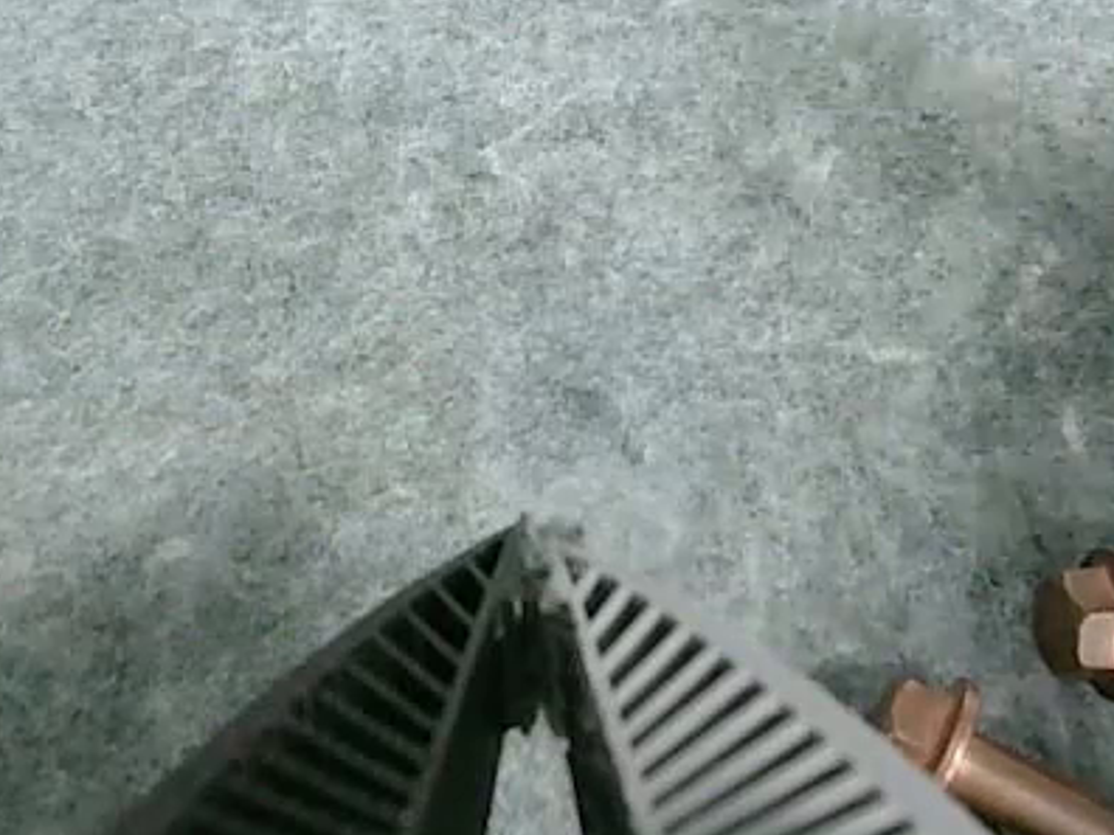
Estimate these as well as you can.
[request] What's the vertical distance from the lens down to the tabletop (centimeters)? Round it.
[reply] 17 cm
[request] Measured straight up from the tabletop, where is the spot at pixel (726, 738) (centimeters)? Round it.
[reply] 7 cm
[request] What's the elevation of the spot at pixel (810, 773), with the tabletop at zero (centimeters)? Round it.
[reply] 8 cm
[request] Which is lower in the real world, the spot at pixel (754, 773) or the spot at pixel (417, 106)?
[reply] the spot at pixel (417, 106)
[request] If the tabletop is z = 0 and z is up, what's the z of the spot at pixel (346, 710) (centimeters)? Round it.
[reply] 7 cm
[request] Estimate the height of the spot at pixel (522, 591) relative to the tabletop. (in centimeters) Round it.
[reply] 5 cm
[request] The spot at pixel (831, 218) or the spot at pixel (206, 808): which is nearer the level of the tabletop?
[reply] the spot at pixel (831, 218)
